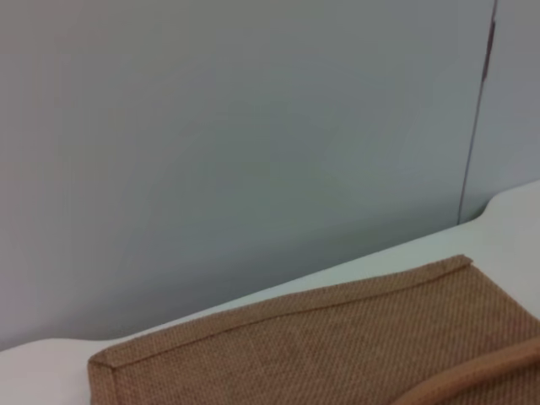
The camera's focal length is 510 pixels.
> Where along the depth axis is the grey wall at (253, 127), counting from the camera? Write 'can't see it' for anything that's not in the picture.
353 mm.
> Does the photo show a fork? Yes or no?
No.
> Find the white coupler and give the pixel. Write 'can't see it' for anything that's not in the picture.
can't see it
